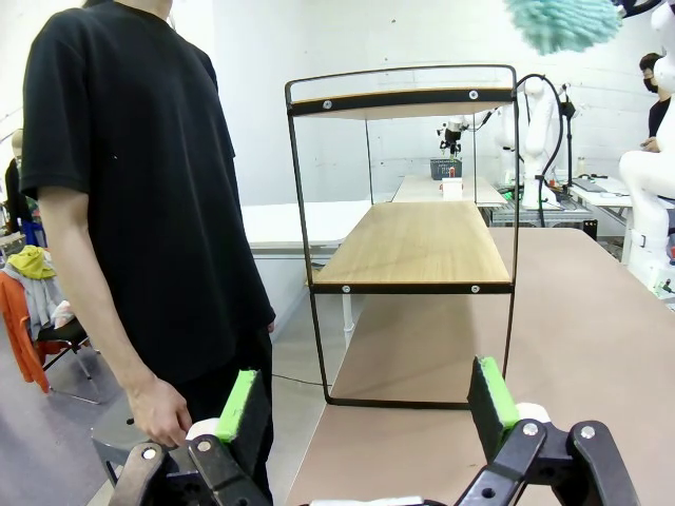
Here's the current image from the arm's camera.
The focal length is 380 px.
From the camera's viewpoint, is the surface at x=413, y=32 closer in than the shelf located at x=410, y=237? no
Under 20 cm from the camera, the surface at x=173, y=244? no
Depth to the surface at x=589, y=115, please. approximately 283.9 cm
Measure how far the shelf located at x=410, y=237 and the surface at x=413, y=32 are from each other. approximately 326.0 cm
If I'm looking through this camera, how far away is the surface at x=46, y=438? approximately 132.0 cm
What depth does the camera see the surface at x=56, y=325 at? approximately 159.2 cm
